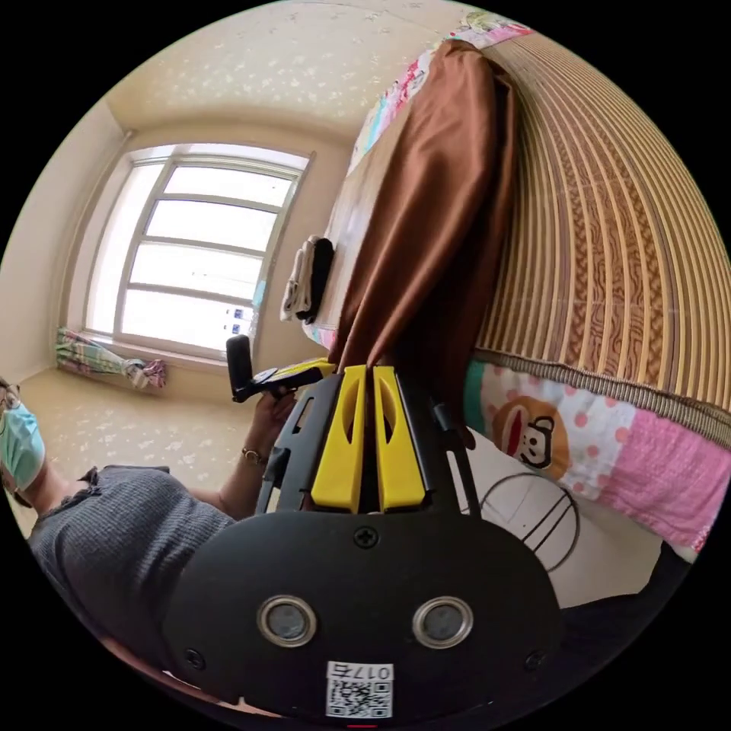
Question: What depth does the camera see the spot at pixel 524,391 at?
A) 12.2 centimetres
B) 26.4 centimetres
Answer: A)

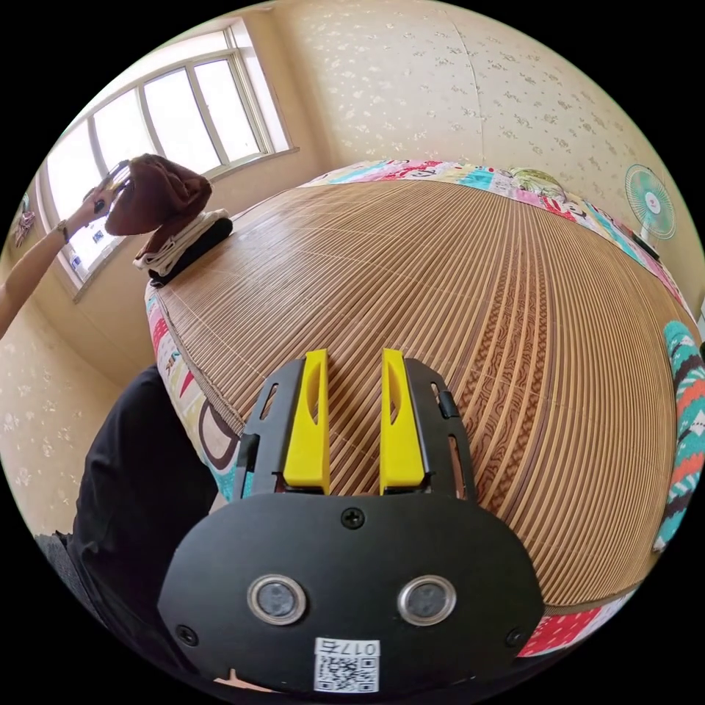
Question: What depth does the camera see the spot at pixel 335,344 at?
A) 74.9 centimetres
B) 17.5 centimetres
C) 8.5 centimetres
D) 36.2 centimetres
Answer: B)

